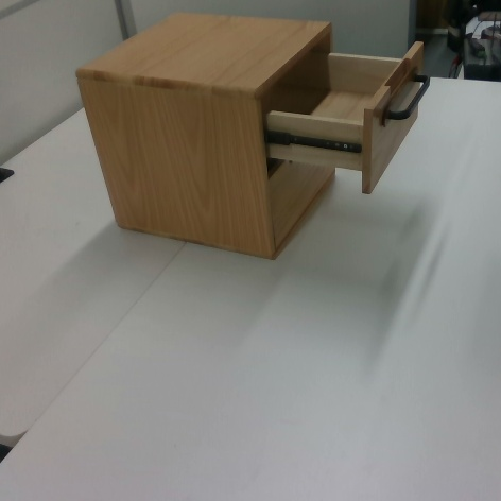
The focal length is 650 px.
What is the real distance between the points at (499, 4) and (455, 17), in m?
0.07
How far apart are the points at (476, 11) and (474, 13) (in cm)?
0.3
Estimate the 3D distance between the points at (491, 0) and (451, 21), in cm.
6.3
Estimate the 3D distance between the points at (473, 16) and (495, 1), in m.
0.04
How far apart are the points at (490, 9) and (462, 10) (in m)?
0.04
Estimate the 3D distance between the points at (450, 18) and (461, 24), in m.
0.02
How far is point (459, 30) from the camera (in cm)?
98.1
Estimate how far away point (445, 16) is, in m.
0.97
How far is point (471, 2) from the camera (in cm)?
97.8
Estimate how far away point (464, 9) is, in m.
0.97
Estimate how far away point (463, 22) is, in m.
0.97
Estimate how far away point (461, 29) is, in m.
0.98
